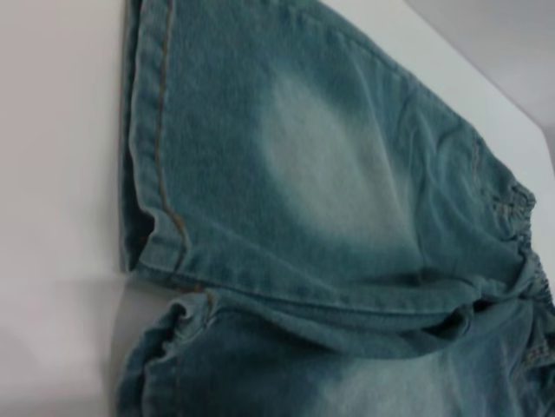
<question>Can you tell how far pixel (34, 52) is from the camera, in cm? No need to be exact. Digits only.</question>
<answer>19</answer>
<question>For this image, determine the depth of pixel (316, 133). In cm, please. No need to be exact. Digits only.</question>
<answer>31</answer>
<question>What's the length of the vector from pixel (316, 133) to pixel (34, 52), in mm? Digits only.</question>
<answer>164</answer>
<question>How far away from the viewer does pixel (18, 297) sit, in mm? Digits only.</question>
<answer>170</answer>
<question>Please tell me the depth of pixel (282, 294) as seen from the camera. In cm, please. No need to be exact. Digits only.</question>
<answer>23</answer>
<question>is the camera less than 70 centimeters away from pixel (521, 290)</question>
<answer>yep</answer>
